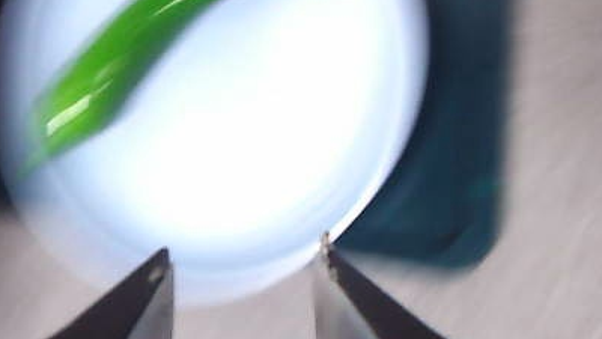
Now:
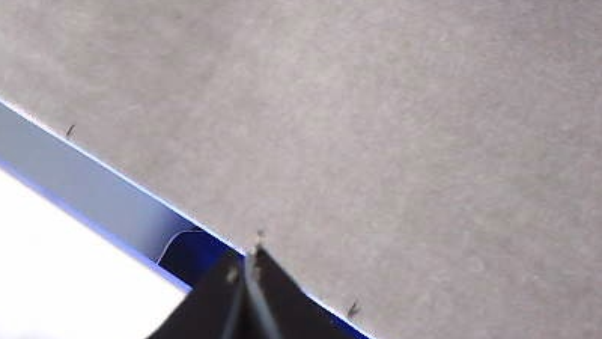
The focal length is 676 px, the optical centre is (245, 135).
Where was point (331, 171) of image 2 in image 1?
out of view
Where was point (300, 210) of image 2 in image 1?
out of view
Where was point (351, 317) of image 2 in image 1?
out of view
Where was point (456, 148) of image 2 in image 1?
out of view
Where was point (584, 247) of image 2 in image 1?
out of view
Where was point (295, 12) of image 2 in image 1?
out of view
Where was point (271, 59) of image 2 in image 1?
out of view
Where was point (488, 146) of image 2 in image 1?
out of view
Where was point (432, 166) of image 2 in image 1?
out of view
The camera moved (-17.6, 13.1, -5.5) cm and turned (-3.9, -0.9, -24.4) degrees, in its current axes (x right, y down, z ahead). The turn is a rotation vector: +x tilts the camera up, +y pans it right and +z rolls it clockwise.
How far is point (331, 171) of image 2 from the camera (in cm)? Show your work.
Same point in image 1: out of view, so can't triangulate
Depth by eye ≈ 38.6 cm
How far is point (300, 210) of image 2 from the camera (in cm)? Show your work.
Same point in image 1: out of view, so can't triangulate
Depth by eye ≈ 38.9 cm
